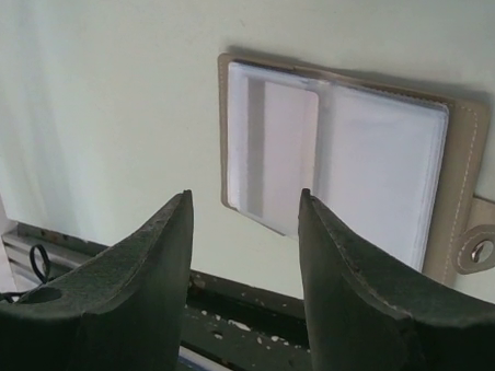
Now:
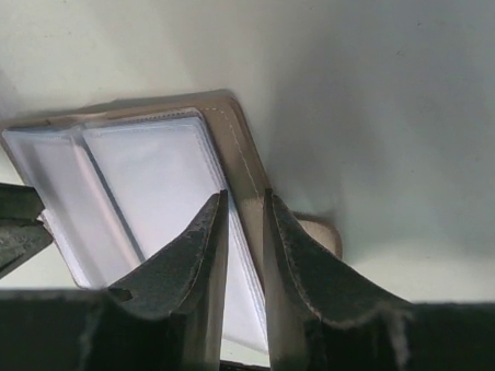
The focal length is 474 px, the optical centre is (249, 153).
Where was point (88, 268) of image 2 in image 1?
[249, 190]
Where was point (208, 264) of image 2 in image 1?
on the gripper
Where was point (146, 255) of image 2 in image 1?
[312, 190]
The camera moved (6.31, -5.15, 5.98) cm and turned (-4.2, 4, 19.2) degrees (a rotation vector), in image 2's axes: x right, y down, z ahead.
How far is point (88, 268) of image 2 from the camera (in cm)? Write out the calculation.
In image 1: (249, 190)
Lens distortion: small
With the camera's turn undone = (249, 190) rotated by (4.2, -4, -19.2) degrees = (223, 159)
Shift in x = 223 - 88 = 135 px
Pixels from centre = 223 - 249 = -26 px
Depth = (focal length × move right - pixels from centre × move ahead) / shift = (474 × 6.31 - (-26) × 5.98) / 135 = (2990.94 - (-155.48)) / 135 = 3146.42 / 135 = 23.3 cm
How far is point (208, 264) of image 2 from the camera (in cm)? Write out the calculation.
In image 1: it moves with the camera, so can't triangulate
Estimated depth ≈ 9.0 cm
